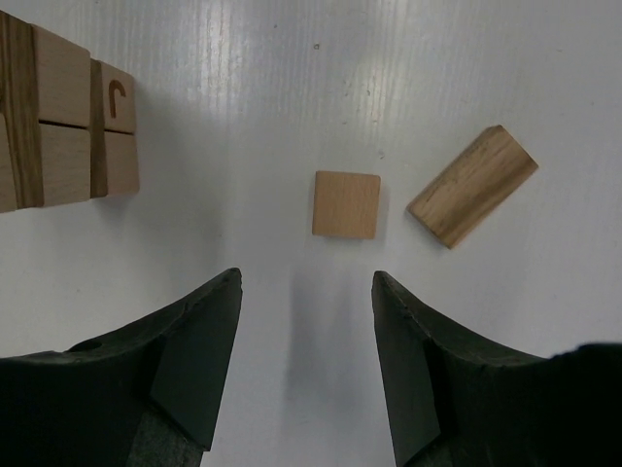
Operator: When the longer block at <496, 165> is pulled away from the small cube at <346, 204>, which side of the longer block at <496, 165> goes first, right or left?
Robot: right
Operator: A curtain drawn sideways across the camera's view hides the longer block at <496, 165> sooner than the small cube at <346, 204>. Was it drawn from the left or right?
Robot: right
